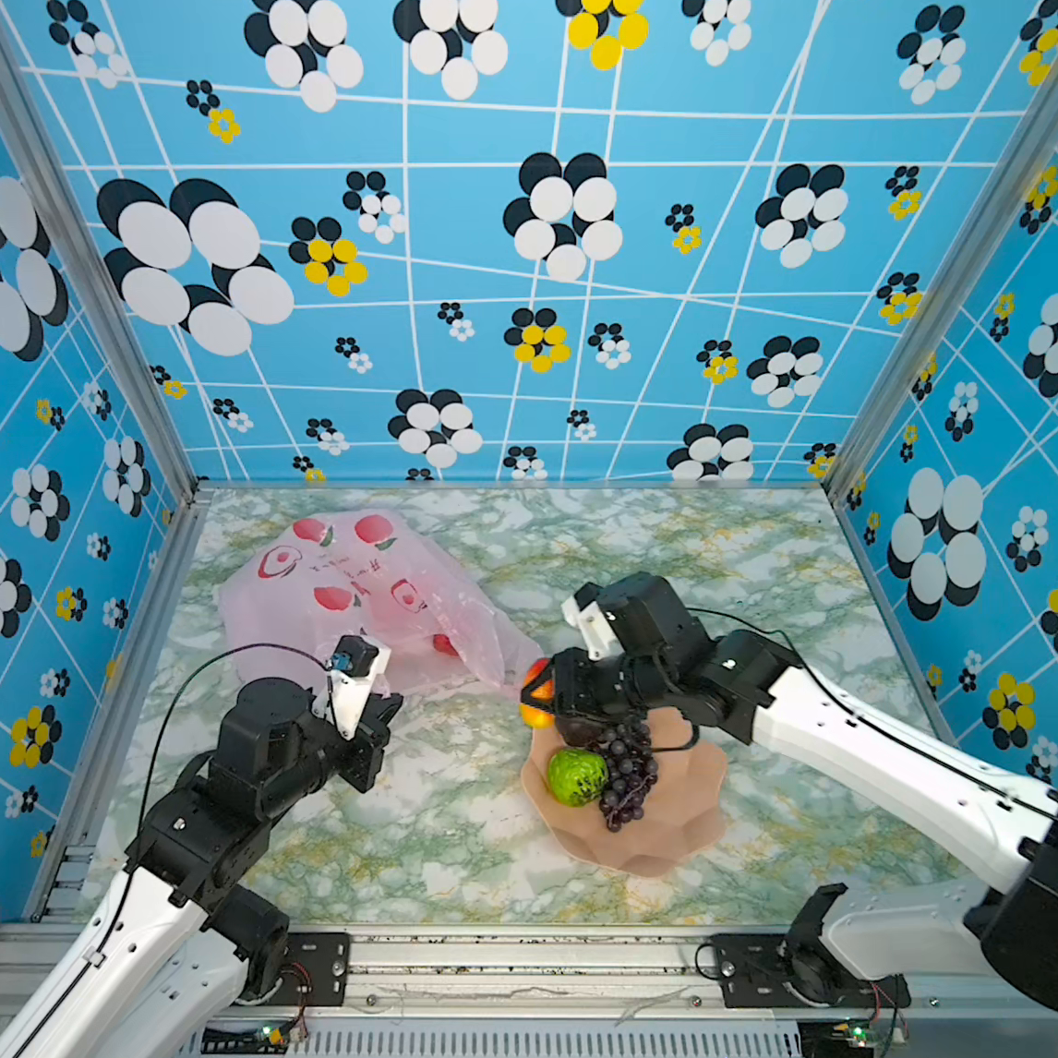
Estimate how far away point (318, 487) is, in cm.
125.7
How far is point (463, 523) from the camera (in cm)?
117.8
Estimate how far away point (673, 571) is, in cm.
111.1
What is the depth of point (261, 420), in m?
1.16
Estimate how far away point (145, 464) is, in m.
1.15
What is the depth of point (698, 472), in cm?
125.1
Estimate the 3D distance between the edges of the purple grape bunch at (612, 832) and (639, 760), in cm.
9.3
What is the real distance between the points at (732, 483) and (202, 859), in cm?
108.7
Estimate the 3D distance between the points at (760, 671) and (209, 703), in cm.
74.4
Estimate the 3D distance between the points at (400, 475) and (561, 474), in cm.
30.1
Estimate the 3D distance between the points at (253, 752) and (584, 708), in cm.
31.7
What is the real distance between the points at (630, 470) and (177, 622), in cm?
81.3
